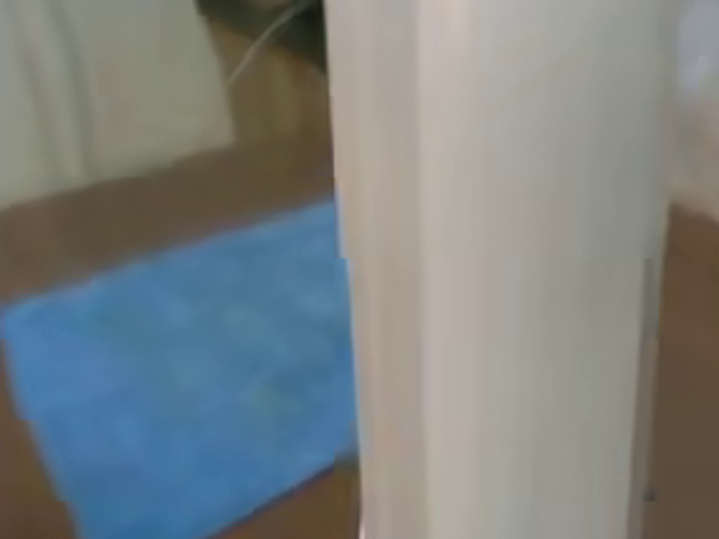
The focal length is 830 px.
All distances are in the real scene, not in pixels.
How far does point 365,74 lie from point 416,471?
3.0 centimetres

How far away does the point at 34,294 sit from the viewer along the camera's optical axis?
2.374 feet

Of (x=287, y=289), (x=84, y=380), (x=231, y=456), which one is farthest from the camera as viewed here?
(x=287, y=289)

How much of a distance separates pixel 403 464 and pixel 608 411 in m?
0.02

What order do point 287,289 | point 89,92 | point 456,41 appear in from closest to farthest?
point 456,41, point 287,289, point 89,92

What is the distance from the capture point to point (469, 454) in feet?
0.20

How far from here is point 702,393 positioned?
0.49 m

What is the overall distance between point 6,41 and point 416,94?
3.188ft

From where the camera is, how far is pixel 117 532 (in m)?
0.45

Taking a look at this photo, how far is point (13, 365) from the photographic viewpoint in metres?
0.62

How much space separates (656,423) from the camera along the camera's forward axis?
1.546ft

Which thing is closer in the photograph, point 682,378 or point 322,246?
point 682,378

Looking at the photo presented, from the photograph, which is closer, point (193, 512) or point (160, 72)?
point (193, 512)

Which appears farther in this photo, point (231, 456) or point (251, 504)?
point (231, 456)

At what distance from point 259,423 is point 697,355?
29.1cm

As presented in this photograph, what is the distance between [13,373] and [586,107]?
0.61m

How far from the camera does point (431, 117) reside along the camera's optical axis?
0.182ft

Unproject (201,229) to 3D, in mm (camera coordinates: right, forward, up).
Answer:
(-145, 820, 37)

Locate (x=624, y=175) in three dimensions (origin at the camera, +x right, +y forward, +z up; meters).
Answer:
(0.018, 0.056, 0.007)

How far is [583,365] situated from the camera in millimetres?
59

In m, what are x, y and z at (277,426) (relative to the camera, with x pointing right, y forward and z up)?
(-0.048, 0.515, -0.096)

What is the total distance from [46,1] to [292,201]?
1.097 feet

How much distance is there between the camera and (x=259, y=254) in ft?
2.48
